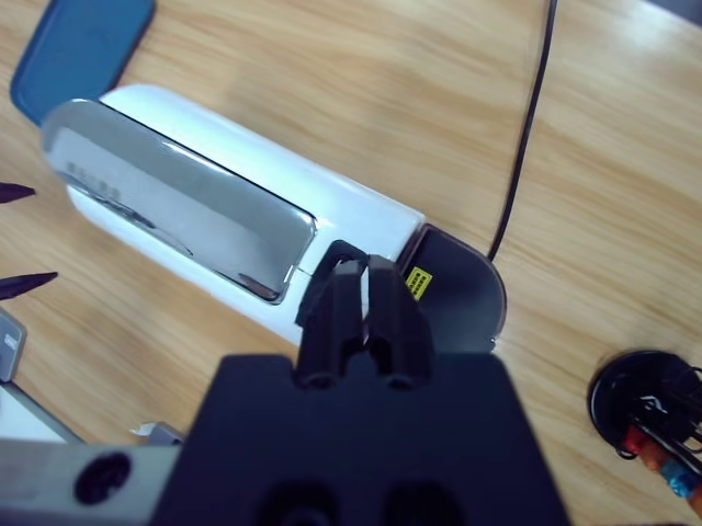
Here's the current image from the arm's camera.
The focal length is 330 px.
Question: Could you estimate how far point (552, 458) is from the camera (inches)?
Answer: 13.8

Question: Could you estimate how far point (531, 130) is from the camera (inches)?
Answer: 13.2

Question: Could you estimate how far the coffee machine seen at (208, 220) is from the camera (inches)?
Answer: 6.5

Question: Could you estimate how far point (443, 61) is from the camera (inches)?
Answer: 13.7

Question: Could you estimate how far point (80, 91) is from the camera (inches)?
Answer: 17.1

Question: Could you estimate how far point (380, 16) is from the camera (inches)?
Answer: 14.1

